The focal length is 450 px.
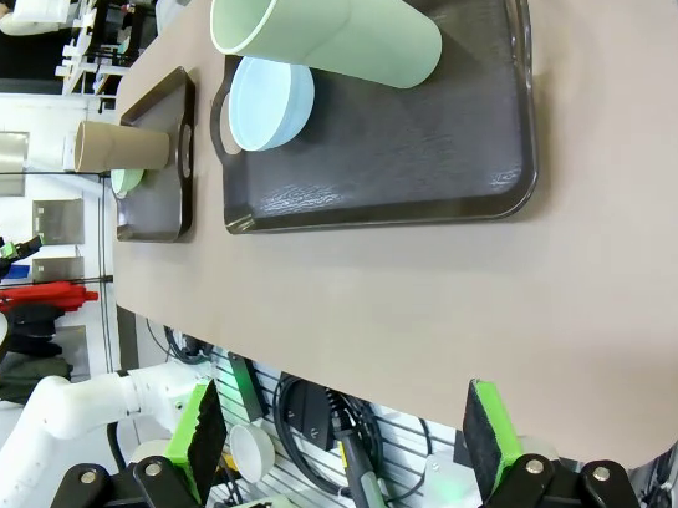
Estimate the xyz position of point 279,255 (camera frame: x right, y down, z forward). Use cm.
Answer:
(-6.7, 0.2, 50.3)

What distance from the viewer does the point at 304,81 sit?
394 mm

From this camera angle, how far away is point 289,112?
0.393m

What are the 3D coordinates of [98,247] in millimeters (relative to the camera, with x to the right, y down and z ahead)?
(-2316, -87, 3926)

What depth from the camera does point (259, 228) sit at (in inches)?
19.30

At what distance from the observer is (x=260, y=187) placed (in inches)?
20.41

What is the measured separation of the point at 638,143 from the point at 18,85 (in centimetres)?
461.7

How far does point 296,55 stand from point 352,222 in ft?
0.523

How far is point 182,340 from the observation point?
1.005m

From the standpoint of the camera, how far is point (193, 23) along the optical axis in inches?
27.00

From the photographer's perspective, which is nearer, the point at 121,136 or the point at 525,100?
the point at 525,100

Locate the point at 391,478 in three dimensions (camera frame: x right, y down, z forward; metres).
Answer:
(0.075, 0.316, 0.579)

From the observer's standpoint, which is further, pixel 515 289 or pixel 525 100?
pixel 515 289

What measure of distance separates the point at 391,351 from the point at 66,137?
14.391ft

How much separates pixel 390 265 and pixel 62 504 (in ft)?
1.071

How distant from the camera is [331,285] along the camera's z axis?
44.1 cm

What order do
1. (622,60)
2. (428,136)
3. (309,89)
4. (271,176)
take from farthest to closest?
(271,176) > (309,89) > (428,136) > (622,60)

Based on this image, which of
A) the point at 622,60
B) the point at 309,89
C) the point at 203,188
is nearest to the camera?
the point at 622,60

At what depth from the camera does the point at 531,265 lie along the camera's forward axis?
28.8cm

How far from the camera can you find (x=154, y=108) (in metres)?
0.800

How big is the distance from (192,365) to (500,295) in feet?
2.722

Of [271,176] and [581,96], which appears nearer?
[581,96]

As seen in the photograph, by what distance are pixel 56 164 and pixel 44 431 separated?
3.741 m
